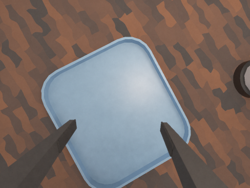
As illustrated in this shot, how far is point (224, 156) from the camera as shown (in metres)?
0.293

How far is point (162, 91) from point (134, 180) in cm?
20.7

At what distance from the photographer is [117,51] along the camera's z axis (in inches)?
11.02

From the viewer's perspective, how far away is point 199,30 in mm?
296

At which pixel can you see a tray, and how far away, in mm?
[115,112], 277 mm

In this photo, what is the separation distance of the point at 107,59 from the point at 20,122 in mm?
230

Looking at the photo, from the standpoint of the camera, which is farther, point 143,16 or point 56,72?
point 143,16

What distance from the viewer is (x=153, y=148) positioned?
11.04 inches

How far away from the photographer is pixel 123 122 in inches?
10.93

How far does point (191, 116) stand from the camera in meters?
0.290

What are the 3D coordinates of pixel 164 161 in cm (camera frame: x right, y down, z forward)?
(8.3, 14.2, 26.5)

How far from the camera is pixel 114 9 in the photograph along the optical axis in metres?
0.285

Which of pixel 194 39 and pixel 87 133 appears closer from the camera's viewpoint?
pixel 87 133

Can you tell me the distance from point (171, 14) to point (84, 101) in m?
0.283

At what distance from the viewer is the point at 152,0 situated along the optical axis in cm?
29.0

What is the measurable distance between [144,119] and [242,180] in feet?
0.898

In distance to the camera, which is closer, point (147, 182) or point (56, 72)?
point (56, 72)

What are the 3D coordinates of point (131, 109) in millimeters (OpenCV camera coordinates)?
(14, 35, 279)
